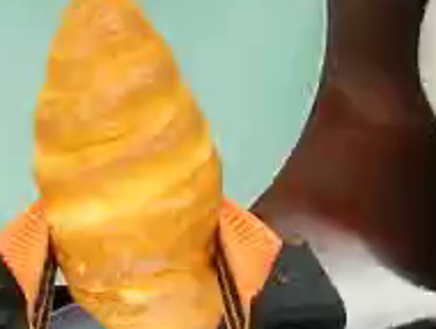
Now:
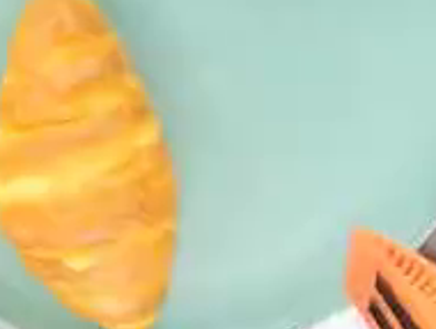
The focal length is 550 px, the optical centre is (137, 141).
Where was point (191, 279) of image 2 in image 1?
hidden
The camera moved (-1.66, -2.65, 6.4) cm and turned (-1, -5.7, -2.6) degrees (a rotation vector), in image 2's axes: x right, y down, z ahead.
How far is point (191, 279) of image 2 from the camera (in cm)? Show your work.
Match in image 1: hidden, so can't triangulate
Depth ≈ 24.9 cm
